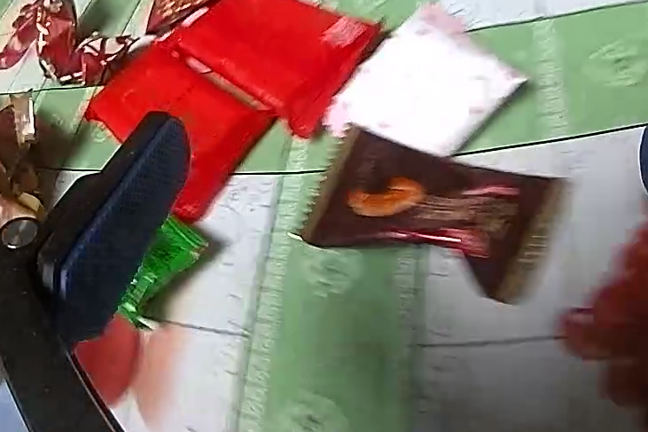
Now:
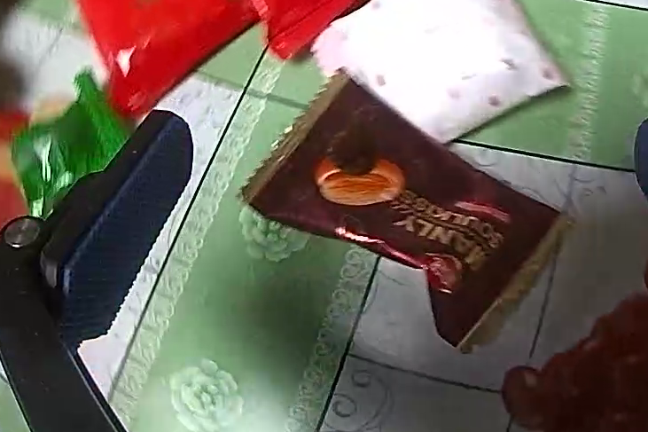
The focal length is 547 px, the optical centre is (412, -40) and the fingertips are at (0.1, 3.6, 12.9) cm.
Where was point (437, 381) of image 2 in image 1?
[501, 344]
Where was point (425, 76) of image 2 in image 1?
[418, 112]
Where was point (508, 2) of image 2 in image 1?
[466, 37]
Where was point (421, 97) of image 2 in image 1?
[421, 133]
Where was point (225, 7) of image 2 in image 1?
[247, 115]
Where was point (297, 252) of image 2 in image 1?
[356, 279]
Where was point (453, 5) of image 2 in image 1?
[422, 51]
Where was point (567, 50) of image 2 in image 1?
[526, 61]
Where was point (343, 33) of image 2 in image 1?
[345, 102]
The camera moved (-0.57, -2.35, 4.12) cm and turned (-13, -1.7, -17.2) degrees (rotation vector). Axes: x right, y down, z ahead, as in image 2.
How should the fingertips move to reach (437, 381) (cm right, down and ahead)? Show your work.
Same point in image 1: (501, 344)
Lens distortion: too large to triangulate
Estimated depth ≈ 10.8 cm
Right of the camera ≈ 0.6 cm
Down from the camera ≈ 10.6 cm
Offset = (right, down, depth) - fingertips = (0.6, 10.6, 10.8) - (0.1, 3.6, 12.9) = (0.5, 7.0, -2.1) cm
Between the fingers? no
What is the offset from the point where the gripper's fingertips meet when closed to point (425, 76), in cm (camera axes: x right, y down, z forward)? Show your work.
Same point in image 1: (418, 112)
Lens distortion: small
Corrected for the turn = (418, 112) rotated by (13, 1.7, 17.2) degrees = (408, -17)
Shift in y = -17 - 76 = -93 px
Pixels from centre = -17 - (-40) = 23 px
Depth = (focal length · move down - pixels from centre · move ahead) / shift = (547 · (-2.35) - 23 · 4.12) / (-93) = (-1285.45 - 94.76) / (-93) = -1380.21 / (-93) = 14.8 cm
Right of the camera = (x - centre x) · depth / focal length = (425 - 412) · 14.8 / 547 = 0.4 cm
Down from the camera = (y - centre y) · depth / focal length = (76 - (-40)) · 14.8 / 547 = 3.1 cm
Offset = (right, down, depth) - fingertips = (0.4, 3.1, 14.8) - (0.1, 3.6, 12.9) = (0.3, -0.5, 1.9) cm
Between the fingers? no
